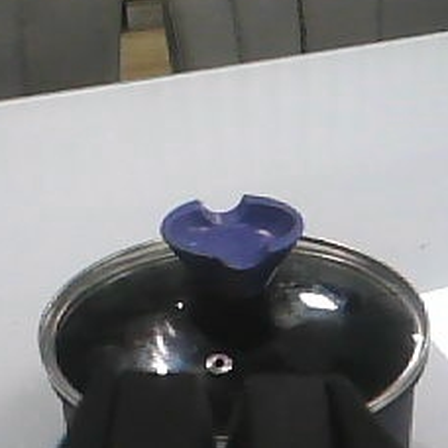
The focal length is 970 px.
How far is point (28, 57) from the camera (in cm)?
124.4
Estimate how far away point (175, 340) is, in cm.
40.6
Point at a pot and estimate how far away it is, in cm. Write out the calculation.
Pixel: (234, 297)
Endpoints: (42, 321), (425, 321)
Apparent size = 425 - 42 = 383 px
True size: about 16.9 cm
Depth = focal length * true size / apparent size = 970 * 16.9 / 383 = 42.8 cm
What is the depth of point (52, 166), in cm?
78.5
